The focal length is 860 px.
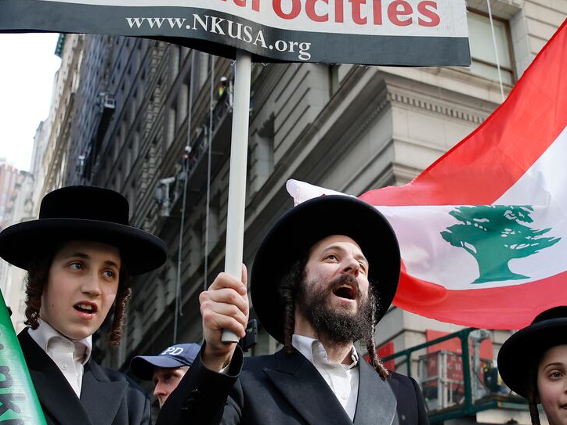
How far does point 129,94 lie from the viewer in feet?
155

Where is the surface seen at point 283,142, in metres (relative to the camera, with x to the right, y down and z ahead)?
(0.00, -1.73, 21.11)

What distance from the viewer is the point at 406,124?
16284 mm

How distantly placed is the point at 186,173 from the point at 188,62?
247 inches

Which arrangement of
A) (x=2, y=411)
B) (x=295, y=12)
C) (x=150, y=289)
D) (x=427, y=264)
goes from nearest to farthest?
(x=2, y=411) < (x=295, y=12) < (x=427, y=264) < (x=150, y=289)

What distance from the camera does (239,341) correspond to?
2922 mm

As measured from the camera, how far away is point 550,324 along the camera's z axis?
3.83 m

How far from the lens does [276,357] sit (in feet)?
12.0

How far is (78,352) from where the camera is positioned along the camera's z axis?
338 cm

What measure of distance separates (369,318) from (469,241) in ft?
9.74

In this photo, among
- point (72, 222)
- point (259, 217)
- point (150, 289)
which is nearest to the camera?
point (72, 222)

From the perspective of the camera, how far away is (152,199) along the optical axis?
3461cm

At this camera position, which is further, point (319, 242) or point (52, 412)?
point (319, 242)

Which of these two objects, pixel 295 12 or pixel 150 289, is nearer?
pixel 295 12

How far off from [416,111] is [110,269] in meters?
13.5

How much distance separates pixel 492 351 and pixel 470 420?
118 centimetres

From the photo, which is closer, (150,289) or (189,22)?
(189,22)

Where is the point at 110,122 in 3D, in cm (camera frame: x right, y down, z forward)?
(-1037, -545, 5266)

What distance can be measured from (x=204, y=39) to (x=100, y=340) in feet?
5.32

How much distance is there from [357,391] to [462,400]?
10384mm

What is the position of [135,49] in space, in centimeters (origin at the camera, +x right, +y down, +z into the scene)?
(-785, -871, 4638)

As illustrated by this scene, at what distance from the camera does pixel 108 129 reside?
53190 millimetres

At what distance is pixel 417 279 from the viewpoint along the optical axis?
638 cm
